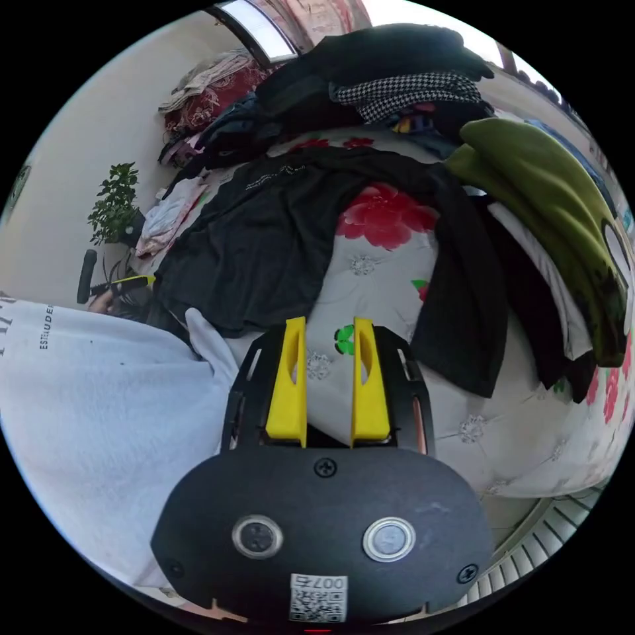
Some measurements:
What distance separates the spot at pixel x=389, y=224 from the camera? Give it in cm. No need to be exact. Maybe 25 cm.
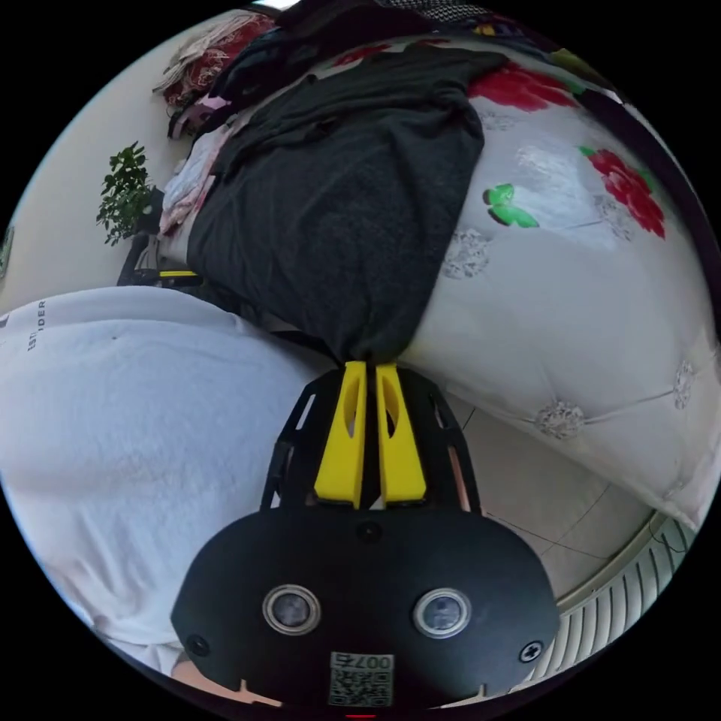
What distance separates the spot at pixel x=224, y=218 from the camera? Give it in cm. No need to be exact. Maybe 25 cm.
